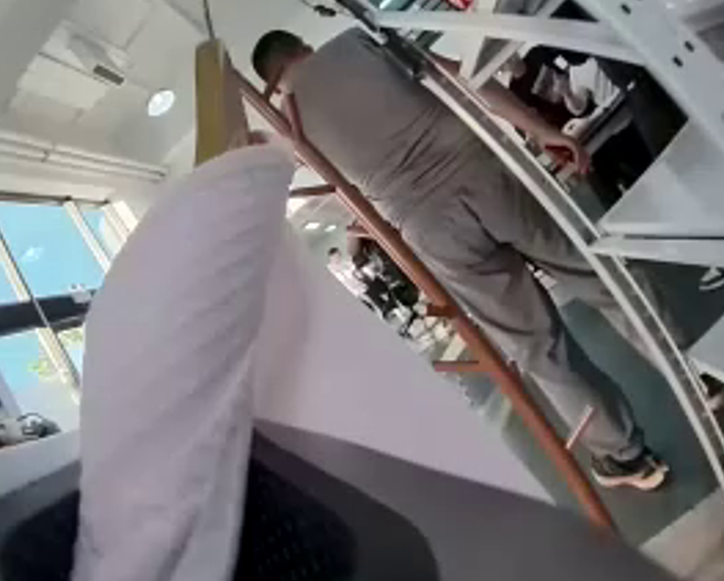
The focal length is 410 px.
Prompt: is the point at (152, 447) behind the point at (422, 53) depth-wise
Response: No

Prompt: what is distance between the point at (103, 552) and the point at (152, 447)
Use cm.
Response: 2.4 cm or so.

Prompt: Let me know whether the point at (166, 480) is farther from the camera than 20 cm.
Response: No

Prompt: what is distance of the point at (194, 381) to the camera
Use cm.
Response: 8.2 cm or so.

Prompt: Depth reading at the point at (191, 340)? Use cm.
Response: Roughly 8.3 cm from the viewpoint.

